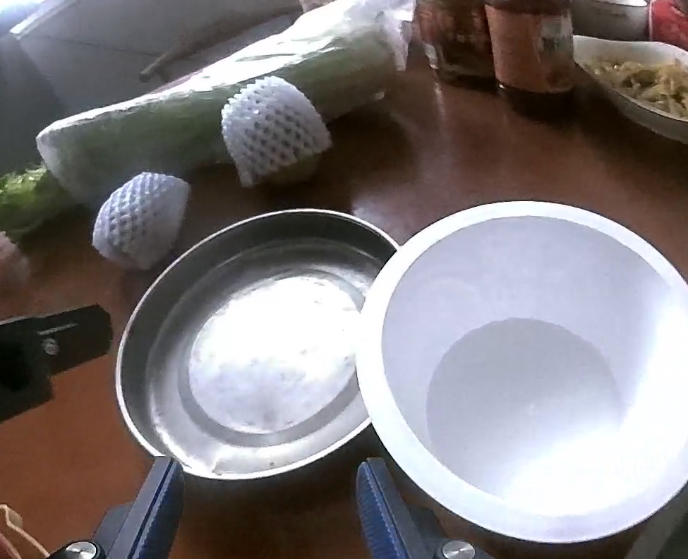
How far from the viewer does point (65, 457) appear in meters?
0.17

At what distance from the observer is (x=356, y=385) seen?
0.17 metres

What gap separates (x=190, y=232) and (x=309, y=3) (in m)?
0.32

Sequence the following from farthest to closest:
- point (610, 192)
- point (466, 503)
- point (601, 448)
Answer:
1. point (610, 192)
2. point (601, 448)
3. point (466, 503)

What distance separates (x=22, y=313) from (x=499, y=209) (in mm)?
333

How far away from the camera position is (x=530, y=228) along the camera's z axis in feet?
0.46

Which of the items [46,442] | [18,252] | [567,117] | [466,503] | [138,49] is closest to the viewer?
[466,503]

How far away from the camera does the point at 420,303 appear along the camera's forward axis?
14.2 centimetres

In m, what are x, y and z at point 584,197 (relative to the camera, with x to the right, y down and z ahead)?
(0.135, -0.050, 0.216)

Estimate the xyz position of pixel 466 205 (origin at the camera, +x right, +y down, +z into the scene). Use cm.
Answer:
(6.7, -4.2, 22.9)

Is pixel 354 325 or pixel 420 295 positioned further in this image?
pixel 354 325

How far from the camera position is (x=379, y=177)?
26.2cm

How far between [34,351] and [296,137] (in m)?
0.20

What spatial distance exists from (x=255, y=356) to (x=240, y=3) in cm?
120.0

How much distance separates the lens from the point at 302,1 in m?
0.41

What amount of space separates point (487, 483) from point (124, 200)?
0.776ft

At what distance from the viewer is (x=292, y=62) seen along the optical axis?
0.27 meters

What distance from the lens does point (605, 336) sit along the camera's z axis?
14.0 centimetres

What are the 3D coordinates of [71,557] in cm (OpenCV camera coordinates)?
(-5.0, 5.1, 5.7)

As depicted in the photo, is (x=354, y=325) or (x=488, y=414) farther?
(x=354, y=325)

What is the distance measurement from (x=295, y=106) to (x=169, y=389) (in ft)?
0.56

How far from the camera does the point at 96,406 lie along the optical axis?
0.634 feet
